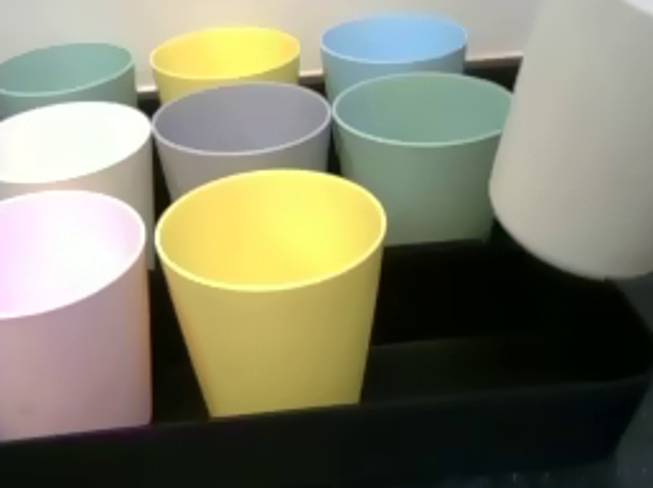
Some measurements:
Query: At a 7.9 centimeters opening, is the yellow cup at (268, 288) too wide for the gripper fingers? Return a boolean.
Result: false
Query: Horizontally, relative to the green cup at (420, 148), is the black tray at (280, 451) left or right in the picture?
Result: left
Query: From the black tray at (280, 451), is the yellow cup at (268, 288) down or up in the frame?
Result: up
